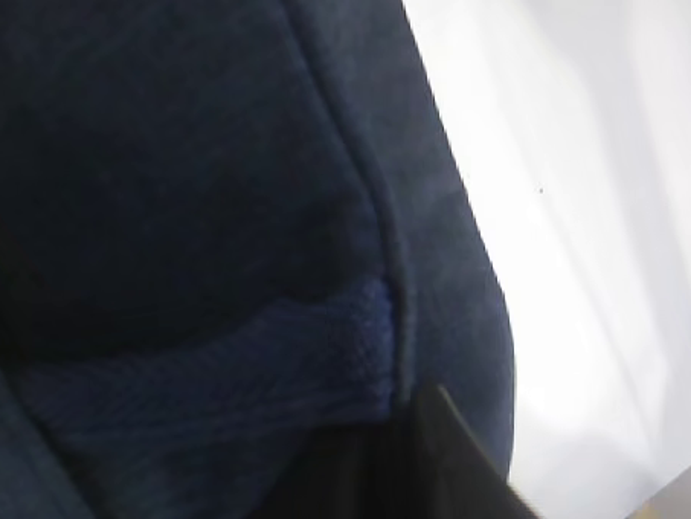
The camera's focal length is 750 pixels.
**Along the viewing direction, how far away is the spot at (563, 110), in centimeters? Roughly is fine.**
47 cm

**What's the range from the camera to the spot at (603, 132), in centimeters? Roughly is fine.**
49 cm

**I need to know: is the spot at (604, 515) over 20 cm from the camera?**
yep

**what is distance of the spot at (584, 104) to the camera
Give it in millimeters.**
487 mm

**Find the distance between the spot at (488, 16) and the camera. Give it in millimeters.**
449 mm

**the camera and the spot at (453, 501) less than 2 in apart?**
nope

